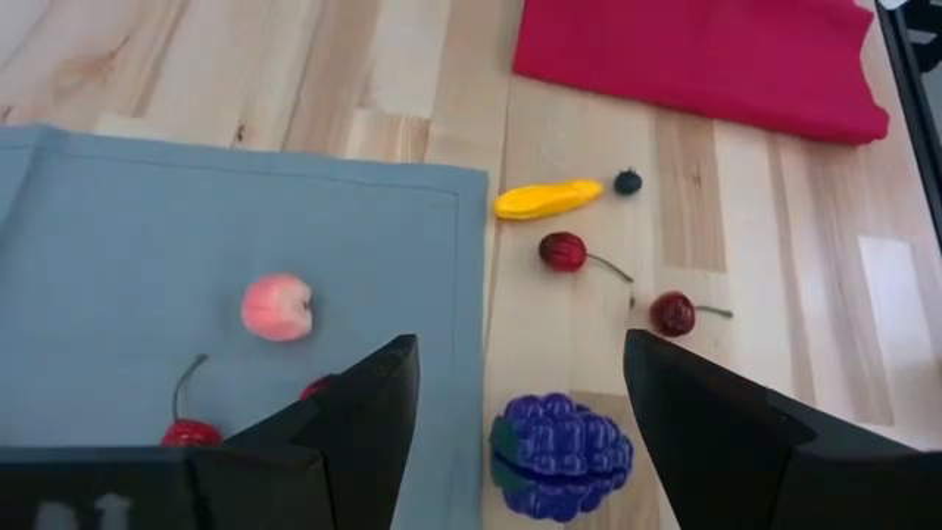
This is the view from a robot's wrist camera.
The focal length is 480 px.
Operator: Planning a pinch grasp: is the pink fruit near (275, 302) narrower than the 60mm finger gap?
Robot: Yes
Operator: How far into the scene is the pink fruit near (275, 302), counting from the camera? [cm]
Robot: Roughly 20.9cm
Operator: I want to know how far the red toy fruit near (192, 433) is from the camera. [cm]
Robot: Roughly 19.6cm
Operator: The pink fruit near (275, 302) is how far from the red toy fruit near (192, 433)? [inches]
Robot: Roughly 2.5in
